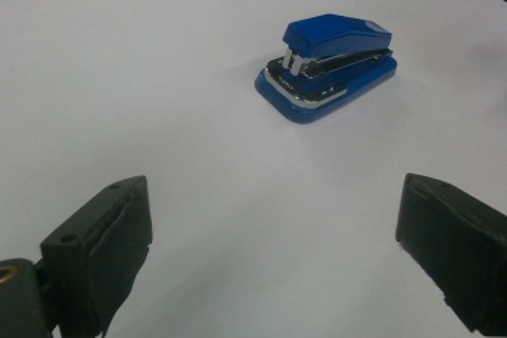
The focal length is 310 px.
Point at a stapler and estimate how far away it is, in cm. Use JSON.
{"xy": [337, 60], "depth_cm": 23.2}
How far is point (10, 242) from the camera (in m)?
0.145
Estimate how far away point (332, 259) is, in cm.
16.7
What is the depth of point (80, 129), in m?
0.190
